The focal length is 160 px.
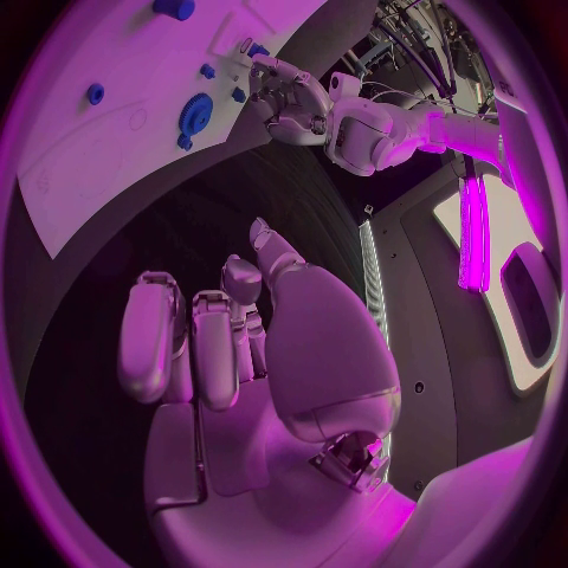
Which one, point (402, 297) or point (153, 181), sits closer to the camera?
point (153, 181)

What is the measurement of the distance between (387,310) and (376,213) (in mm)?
1751

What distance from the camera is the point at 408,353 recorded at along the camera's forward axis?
1104 millimetres

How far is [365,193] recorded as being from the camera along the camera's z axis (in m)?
2.351

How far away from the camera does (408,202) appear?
200.4cm

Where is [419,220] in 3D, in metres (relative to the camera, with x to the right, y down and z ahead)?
(1.991, -0.722, 1.685)

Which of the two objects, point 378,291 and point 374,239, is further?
point 374,239

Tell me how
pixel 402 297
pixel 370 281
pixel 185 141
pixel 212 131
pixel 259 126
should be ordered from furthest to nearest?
1. pixel 370 281
2. pixel 402 297
3. pixel 259 126
4. pixel 212 131
5. pixel 185 141

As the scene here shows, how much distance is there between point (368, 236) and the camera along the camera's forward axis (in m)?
2.370

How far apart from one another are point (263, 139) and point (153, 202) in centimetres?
53.5

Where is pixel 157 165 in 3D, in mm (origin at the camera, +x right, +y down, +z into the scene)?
(-200, -157, 188)

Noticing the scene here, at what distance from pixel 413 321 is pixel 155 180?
1883 mm

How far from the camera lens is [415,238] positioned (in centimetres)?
162.1

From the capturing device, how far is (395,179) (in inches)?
83.00

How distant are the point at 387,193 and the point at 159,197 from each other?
3.162 meters

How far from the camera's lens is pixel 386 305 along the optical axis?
60.92 inches

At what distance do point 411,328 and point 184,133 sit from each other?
71.86 inches

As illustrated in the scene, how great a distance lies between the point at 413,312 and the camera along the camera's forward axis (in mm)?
1256

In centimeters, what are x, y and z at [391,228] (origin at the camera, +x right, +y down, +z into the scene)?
(173.5, -68.6, 207.4)

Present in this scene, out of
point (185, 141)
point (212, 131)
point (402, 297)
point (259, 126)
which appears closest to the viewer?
point (185, 141)

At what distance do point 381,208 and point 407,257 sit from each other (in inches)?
46.28

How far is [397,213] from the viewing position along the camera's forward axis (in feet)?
6.983

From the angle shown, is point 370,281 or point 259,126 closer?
point 259,126
